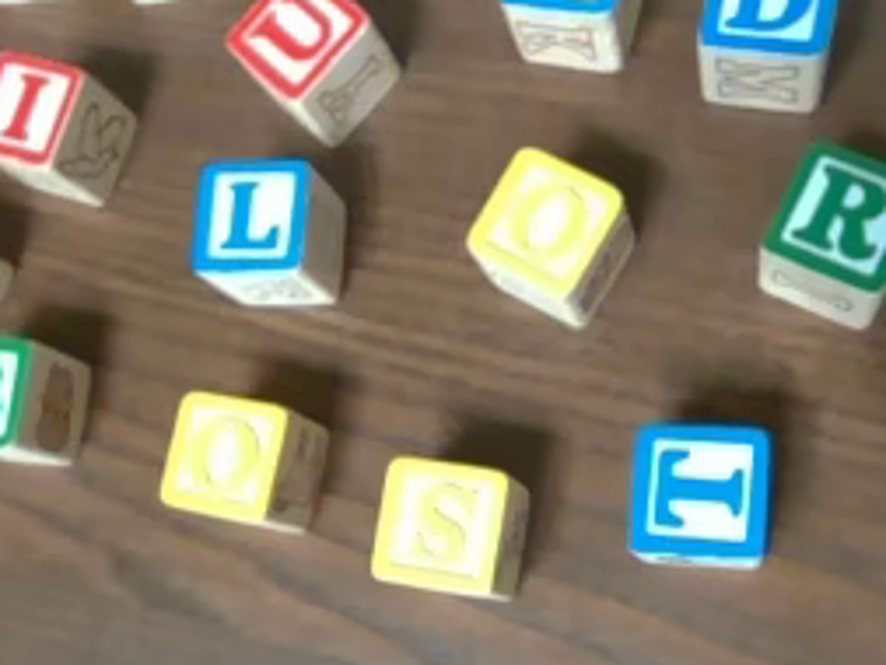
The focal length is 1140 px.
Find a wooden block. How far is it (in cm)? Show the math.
Location: (309, 47)
Endpoints: (272, 97), (361, 8)
Size in pixels = sqrt((361 - 272)^2 + (97 - 8)^2) = 126 px
Actual size: about 3.3 cm
Distance from the camera = focal length * actual size / size in pixels = 1140 * 3.3 / 126 = 29.9 cm
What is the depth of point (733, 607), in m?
0.284
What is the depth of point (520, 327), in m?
0.306
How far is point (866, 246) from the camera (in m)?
0.258
